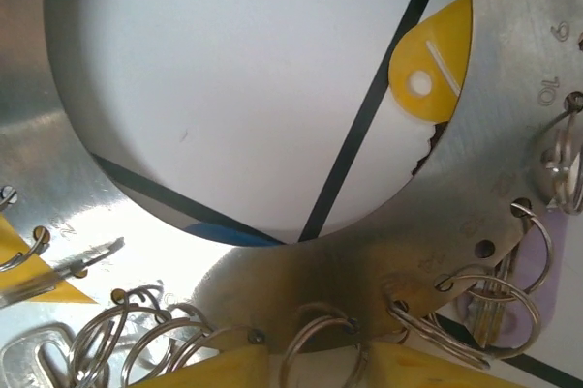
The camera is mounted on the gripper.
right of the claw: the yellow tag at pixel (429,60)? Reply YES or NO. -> YES.
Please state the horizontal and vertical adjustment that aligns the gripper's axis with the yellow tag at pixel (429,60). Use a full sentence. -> It's 2.5 cm right and 6.7 cm up in the gripper's frame.
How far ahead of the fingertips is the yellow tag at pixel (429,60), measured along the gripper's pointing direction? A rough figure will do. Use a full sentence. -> Along the tool axis, the yellow tag at pixel (429,60) sits beyond the tool tip by 1 inch.
